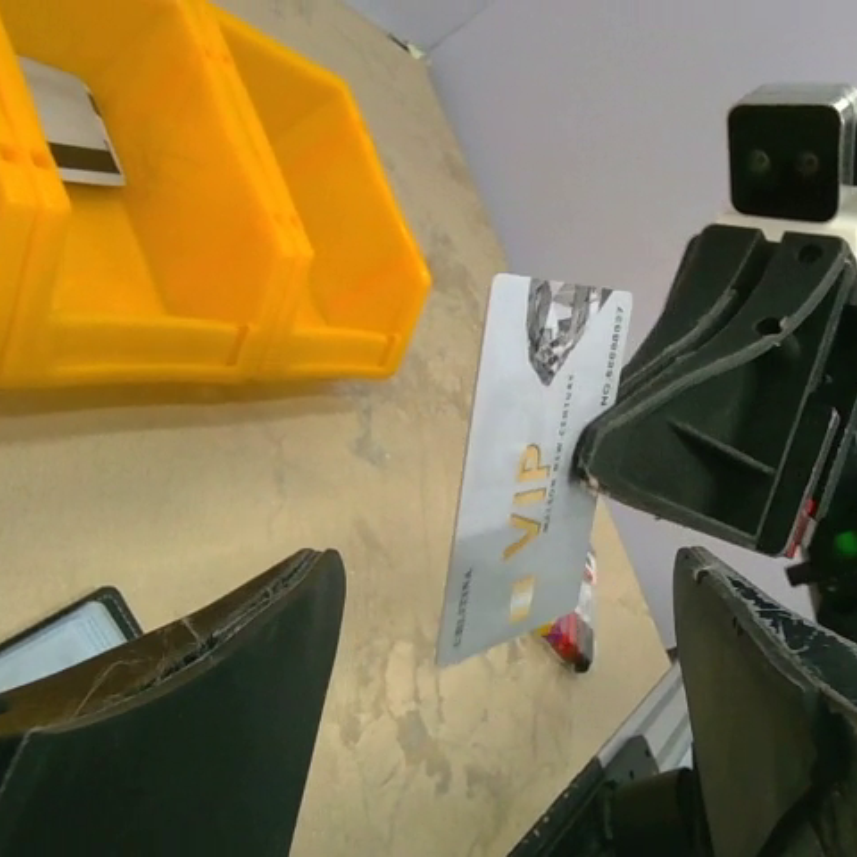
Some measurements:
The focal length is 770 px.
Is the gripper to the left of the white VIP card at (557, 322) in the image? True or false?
True
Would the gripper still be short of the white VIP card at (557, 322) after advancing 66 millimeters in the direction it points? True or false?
False
